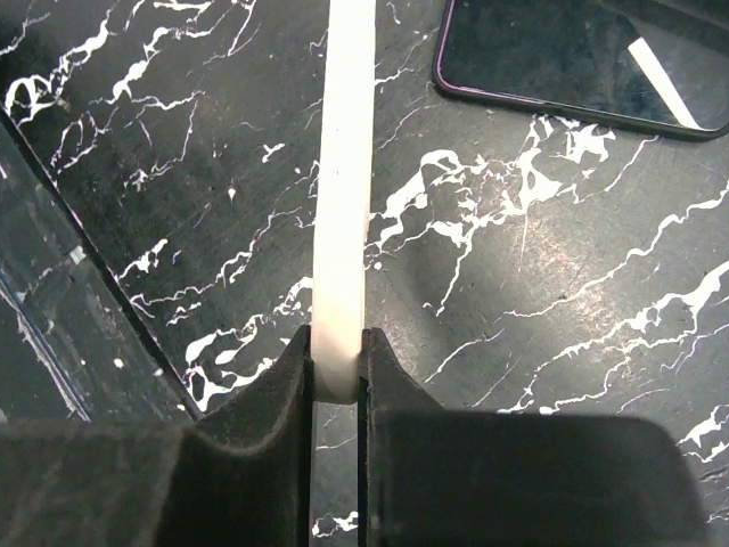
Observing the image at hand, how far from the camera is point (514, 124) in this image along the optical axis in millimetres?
262

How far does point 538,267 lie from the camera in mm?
264

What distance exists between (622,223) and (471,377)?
0.375 feet

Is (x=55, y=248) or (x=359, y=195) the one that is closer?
(x=359, y=195)

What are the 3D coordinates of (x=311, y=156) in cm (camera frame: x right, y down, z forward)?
(-3.0, -6.7, 28.4)

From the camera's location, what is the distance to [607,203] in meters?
0.256

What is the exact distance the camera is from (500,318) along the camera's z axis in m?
0.270

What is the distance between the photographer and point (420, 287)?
0.277 metres

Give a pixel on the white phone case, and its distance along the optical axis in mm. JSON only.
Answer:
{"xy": [567, 57], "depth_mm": 246}

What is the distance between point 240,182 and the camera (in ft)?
0.963

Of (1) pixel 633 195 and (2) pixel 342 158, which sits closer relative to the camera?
(2) pixel 342 158

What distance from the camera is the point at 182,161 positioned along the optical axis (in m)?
0.300

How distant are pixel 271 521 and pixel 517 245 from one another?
0.746ft

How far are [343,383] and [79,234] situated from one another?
0.909 ft

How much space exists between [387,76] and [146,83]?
14.9 centimetres

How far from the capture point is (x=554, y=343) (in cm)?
26.5

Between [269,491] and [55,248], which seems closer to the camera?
[269,491]

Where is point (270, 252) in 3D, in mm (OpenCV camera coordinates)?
(-55, -12, 293)
